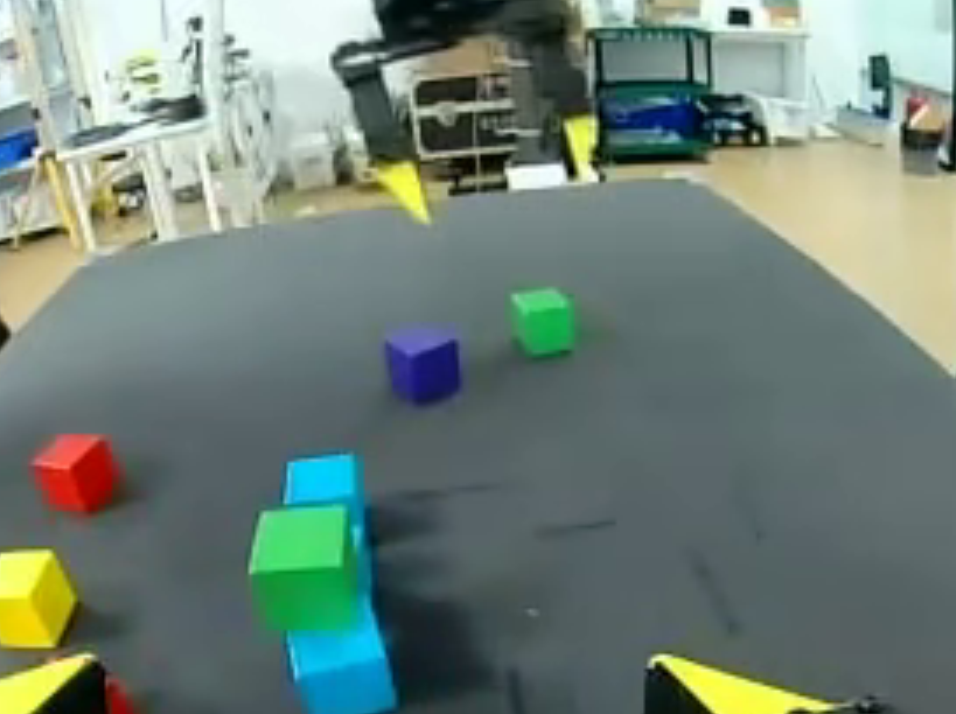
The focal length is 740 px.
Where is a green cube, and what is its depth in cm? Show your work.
Location: (302, 547)
Opposite edges: (299, 507), (307, 630)
Span in the image = √((307 - 299)² + (630 - 507)²) = 123 px
Actual span ≈ 4.0 cm
Depth = focal length × actual span / span in the image = 740 × 4.0 / 123 = 24.1 cm
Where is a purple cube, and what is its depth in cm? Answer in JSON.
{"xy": [421, 355], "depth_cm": 40.0}
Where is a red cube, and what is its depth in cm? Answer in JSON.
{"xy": [78, 477], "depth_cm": 35.0}
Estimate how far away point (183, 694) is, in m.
0.253
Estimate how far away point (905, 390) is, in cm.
35.5
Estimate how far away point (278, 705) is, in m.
0.245
